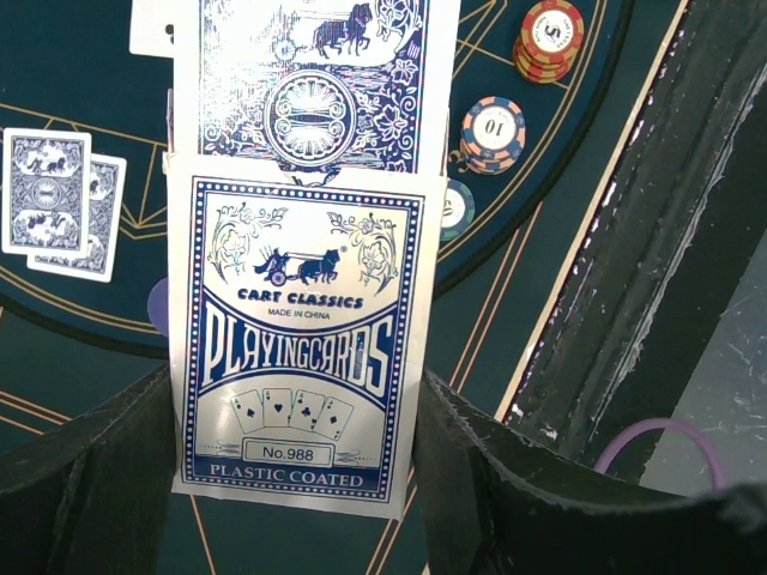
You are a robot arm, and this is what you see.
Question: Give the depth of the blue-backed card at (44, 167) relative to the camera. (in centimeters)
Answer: 36.0 centimeters or so.

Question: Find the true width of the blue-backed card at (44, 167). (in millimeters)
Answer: It's about 63 millimeters across.

